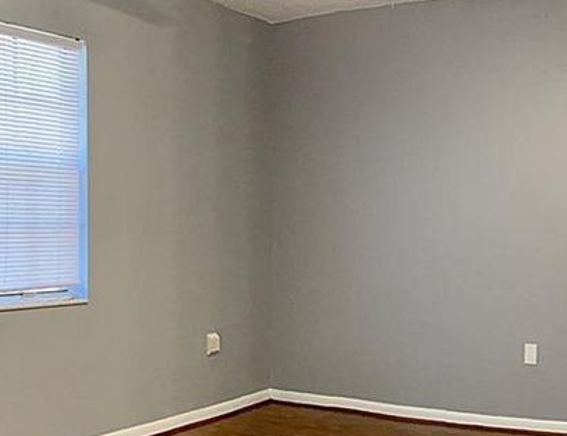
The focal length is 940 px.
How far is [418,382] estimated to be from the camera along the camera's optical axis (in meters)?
5.23

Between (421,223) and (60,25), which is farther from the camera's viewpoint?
(421,223)

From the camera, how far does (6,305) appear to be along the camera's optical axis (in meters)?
4.19

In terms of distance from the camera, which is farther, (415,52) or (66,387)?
(415,52)

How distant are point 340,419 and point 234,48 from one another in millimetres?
2194

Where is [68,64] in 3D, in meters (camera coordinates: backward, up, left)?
(-4.52, 0.69, 0.96)

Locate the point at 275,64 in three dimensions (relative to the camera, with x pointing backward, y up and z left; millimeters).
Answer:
(-5812, 918, 39)

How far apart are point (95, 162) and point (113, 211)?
25cm

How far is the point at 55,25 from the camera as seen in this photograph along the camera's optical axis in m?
4.43

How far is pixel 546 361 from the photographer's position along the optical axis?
192 inches

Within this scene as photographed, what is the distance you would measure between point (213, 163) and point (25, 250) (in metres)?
1.33

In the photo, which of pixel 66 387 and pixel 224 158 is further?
pixel 224 158

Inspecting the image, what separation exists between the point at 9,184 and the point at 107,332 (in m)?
0.86

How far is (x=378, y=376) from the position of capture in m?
5.38

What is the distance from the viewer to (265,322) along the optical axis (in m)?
5.74

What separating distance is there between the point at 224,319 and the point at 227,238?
460 millimetres

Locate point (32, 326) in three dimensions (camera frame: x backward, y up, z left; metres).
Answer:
(-4.30, -0.49, 1.09)

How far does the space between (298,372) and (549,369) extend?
157cm

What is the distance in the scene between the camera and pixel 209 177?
531cm

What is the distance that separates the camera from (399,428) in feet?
16.5

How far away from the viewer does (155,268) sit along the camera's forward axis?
16.2 ft
